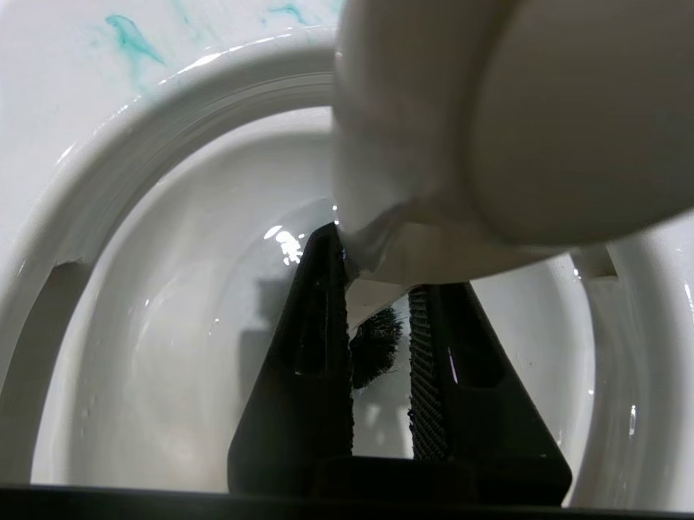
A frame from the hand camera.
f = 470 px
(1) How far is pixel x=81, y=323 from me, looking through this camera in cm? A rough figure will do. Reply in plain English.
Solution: I'd say 23 centimetres.
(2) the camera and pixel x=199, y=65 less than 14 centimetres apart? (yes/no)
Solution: No
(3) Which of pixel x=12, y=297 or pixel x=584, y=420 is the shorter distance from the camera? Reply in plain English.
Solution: Going with pixel x=12, y=297.
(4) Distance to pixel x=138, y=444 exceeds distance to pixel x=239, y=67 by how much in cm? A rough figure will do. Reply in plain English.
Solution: 9 centimetres more distance.
